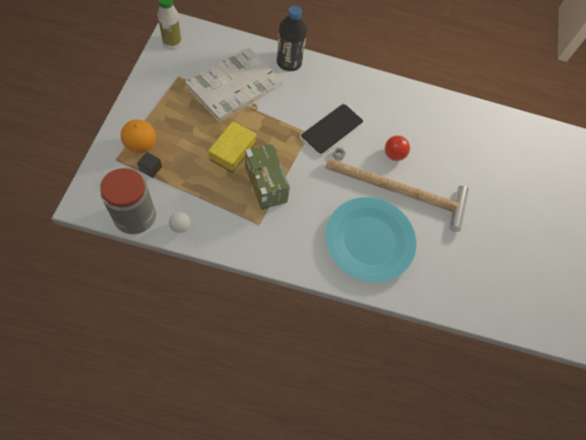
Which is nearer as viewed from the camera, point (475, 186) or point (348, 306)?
point (475, 186)

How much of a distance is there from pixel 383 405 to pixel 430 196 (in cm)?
77.4

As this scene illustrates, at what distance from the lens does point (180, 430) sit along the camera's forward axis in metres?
1.511

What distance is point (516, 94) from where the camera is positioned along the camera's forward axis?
86.81 inches

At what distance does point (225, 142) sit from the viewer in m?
1.134

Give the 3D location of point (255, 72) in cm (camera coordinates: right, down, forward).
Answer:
(-9.2, -35.7, 125.1)

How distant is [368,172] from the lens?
1.154 metres

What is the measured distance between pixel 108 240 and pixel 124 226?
0.771 m

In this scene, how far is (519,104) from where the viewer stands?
218.3 centimetres

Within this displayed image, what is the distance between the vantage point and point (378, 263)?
1.081 metres

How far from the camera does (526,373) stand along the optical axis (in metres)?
1.670

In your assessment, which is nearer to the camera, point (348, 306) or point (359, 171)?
point (359, 171)

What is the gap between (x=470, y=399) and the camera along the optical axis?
5.309ft

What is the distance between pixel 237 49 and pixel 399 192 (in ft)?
1.811

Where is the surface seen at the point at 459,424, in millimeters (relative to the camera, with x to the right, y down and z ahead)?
(520, 641, 1581)

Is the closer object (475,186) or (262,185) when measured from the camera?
(262,185)

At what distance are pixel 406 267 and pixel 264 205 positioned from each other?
1.074ft
